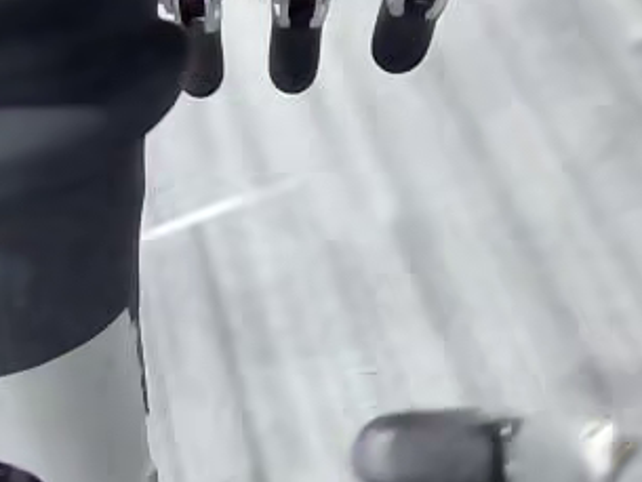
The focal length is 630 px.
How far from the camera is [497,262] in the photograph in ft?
1.96

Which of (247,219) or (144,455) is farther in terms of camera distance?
(247,219)

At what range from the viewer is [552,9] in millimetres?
683

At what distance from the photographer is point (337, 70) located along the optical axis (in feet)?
2.31

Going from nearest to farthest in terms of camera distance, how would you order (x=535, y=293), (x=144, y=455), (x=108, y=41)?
(x=108, y=41) < (x=144, y=455) < (x=535, y=293)

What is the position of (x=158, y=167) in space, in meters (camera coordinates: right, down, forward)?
(-0.181, -0.083, 0.693)

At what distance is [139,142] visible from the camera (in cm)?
5.8

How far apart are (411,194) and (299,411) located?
0.765 ft

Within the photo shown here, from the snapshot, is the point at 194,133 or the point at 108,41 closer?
the point at 108,41

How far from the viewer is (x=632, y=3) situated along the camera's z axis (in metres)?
0.67

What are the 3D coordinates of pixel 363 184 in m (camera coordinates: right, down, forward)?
(0.041, -0.058, 0.650)

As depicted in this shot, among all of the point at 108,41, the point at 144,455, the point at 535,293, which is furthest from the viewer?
the point at 535,293

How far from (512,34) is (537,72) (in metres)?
0.05

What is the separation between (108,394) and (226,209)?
1.990 ft

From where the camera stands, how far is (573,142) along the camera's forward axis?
0.63 meters

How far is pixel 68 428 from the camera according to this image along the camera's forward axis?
0.06 metres

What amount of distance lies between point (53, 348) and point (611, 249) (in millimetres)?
588

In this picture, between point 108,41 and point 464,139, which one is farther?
point 464,139

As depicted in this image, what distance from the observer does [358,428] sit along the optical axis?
1.851 feet

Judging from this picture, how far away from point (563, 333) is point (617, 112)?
0.22 m

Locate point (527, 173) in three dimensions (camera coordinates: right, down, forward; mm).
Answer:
(188, -63, 625)

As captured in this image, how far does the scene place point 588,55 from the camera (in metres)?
0.66

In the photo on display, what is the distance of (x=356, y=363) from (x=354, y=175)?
18.9 centimetres
